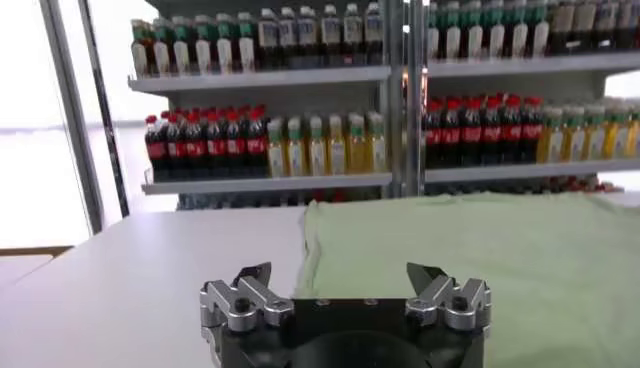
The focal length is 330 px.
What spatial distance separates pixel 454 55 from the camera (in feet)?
3.679

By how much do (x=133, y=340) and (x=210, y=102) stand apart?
4.218 ft

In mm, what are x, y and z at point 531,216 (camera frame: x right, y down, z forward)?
(348, 45, 539)

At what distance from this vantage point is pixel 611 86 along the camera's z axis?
1.444m

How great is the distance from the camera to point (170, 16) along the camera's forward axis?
4.383 feet

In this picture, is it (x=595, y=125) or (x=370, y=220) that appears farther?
(x=595, y=125)

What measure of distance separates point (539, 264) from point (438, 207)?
0.710 ft

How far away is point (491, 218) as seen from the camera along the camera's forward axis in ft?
1.771

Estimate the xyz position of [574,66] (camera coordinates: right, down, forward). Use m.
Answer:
(0.841, -0.405, 1.080)

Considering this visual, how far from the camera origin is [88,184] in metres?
1.872

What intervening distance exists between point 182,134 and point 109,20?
3.077 ft

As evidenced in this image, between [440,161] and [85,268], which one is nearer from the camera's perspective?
[85,268]

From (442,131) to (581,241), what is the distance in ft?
2.459

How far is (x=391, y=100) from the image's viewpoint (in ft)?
3.634

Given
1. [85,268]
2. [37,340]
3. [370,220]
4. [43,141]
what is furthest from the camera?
[43,141]

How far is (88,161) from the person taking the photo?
184.3 cm

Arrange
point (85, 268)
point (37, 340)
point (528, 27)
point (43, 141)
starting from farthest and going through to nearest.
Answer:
point (43, 141), point (528, 27), point (85, 268), point (37, 340)

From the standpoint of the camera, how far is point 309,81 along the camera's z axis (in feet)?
3.589

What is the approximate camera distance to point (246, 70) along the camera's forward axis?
1.122 m

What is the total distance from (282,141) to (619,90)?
1.516 meters

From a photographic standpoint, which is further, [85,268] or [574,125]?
[574,125]

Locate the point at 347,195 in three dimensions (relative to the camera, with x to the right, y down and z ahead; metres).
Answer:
(0.114, 0.026, 1.379)

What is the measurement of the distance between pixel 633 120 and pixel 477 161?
544 mm
